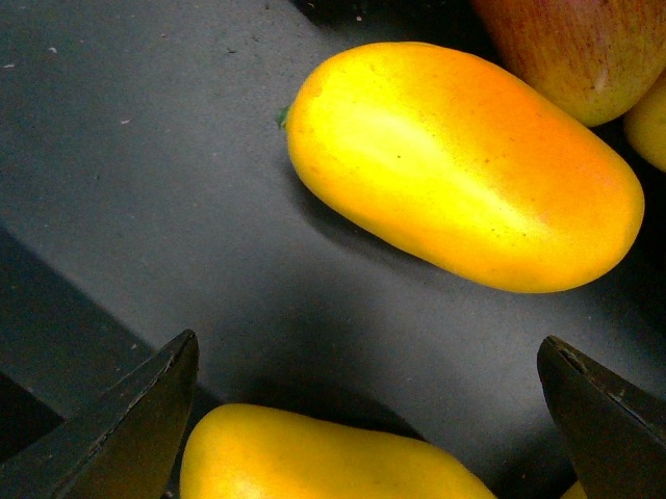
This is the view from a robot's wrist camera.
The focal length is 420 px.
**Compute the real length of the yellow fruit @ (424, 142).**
4 in

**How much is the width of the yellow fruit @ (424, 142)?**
2 in

